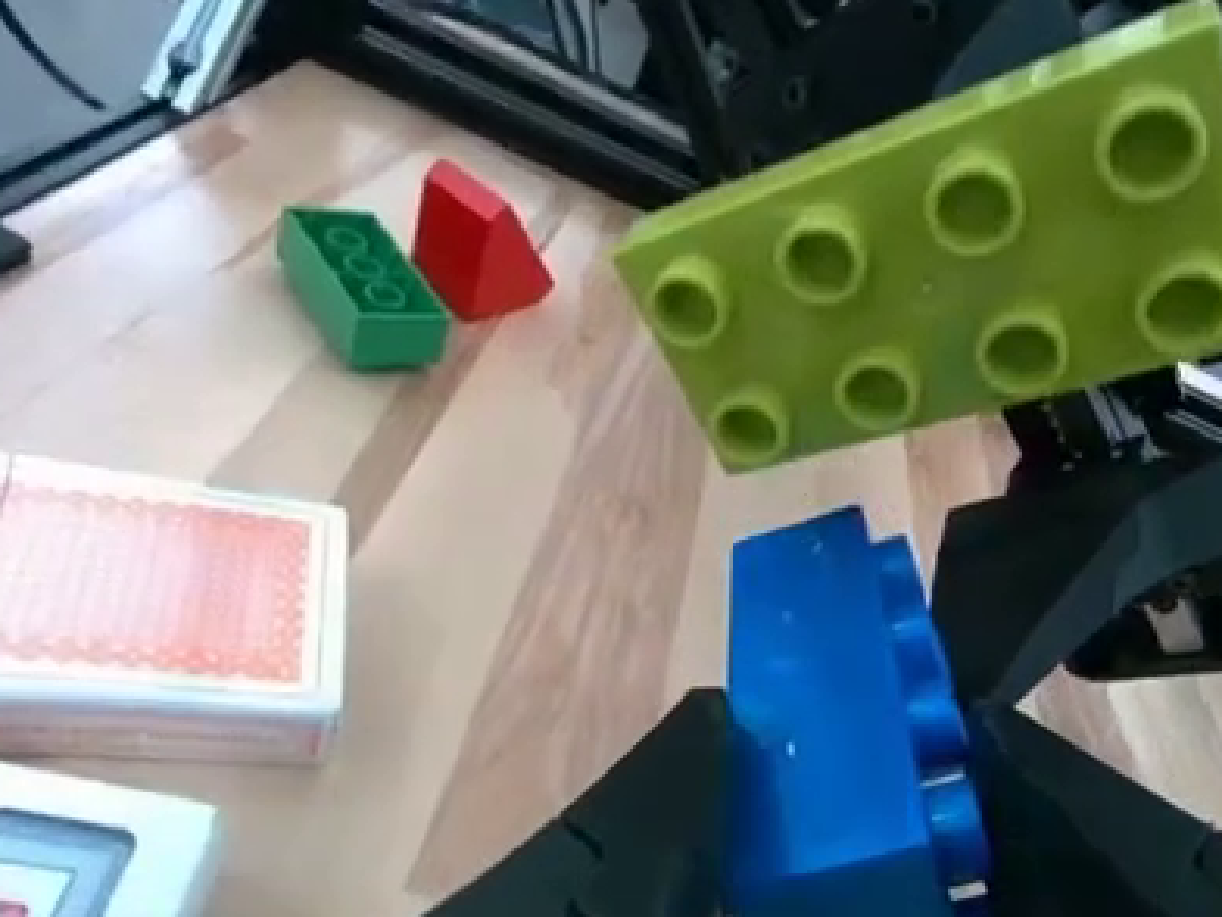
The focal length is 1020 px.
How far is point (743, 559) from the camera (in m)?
0.137
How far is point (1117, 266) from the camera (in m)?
0.095
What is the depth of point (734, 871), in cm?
9.2
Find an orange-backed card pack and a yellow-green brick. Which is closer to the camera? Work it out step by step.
Orange-backed card pack: pixel (67, 609), depth: about 20.1 cm
Yellow-green brick: pixel (989, 254), depth: about 9.7 cm
Comparison: 9.7 < 20.1
Closer to the camera: yellow-green brick
